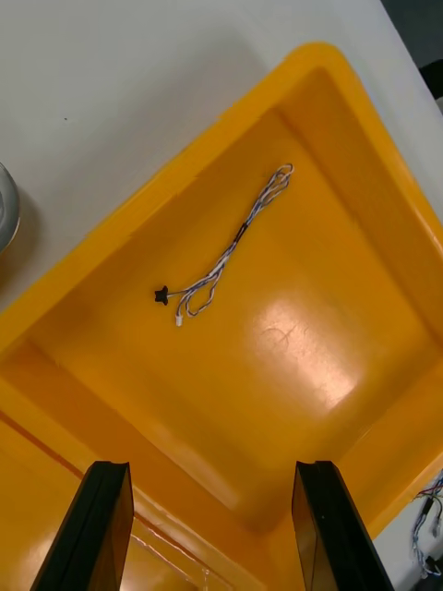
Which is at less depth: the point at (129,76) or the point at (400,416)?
point at (129,76)
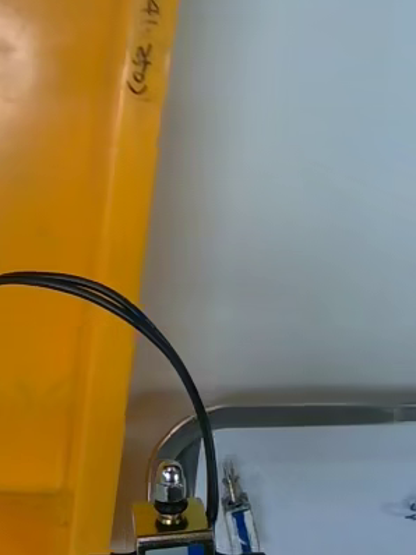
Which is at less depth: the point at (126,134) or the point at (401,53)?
point at (126,134)
